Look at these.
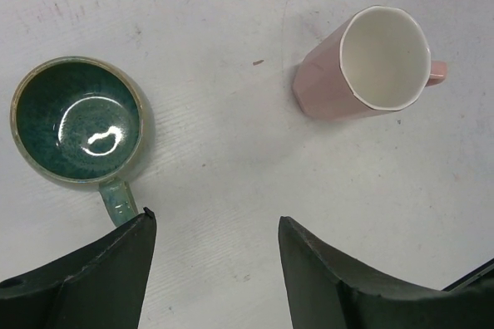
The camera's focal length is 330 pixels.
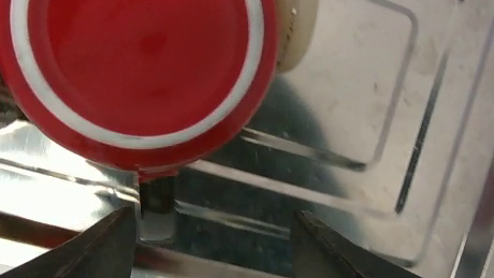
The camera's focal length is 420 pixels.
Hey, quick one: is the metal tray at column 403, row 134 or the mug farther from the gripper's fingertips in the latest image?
metal tray
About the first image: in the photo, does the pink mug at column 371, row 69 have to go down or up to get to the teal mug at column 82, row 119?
down
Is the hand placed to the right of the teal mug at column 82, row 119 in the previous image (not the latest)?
Yep
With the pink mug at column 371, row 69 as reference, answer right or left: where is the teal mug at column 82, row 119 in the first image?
left
